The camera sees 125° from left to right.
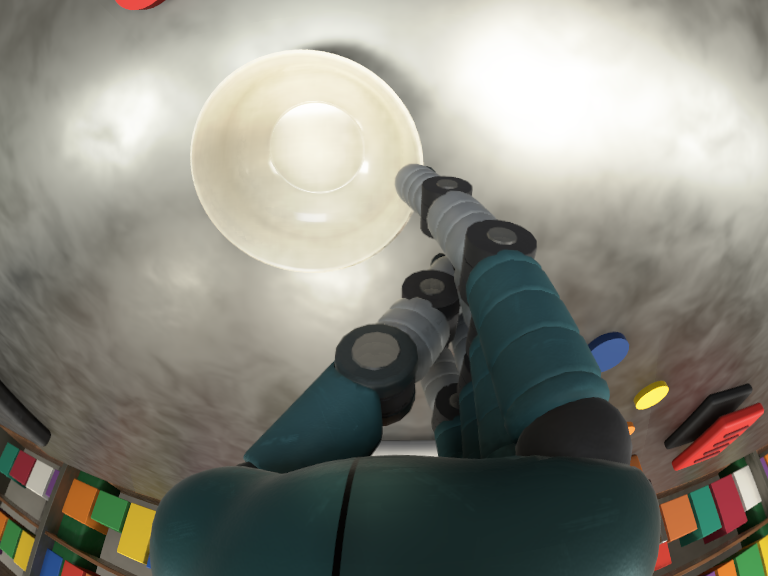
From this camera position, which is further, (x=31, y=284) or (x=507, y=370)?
(x=31, y=284)

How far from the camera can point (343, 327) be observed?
0.287 meters

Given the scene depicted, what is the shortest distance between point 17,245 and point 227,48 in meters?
0.339

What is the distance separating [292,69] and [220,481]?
0.170 meters

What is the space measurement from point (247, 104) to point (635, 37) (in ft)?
0.754

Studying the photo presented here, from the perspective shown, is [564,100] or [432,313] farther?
[564,100]

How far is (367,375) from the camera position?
8.8 centimetres

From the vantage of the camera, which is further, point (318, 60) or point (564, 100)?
point (564, 100)

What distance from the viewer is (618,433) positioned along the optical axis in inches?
1.53

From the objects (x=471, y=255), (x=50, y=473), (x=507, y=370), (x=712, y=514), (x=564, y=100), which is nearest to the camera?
(x=507, y=370)

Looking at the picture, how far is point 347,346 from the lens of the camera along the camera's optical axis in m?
0.096

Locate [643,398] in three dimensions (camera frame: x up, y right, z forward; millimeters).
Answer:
(-142, 333, 352)

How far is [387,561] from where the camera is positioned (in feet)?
0.080

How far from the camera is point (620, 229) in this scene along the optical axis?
0.219 metres

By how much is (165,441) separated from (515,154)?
64.2cm

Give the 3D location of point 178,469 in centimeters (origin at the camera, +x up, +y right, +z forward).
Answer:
(-37.7, -42.7, 57.9)

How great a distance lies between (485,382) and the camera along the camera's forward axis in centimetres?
7.9

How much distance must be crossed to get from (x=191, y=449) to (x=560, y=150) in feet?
2.097

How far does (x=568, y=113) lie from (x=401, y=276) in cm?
15.8

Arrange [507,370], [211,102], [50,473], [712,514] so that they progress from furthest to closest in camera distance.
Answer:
[50,473] → [712,514] → [211,102] → [507,370]

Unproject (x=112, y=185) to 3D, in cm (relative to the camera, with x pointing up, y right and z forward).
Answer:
(7.8, -20.6, 20.4)

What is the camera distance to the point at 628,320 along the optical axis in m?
0.277

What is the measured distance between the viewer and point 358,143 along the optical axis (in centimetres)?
18.6
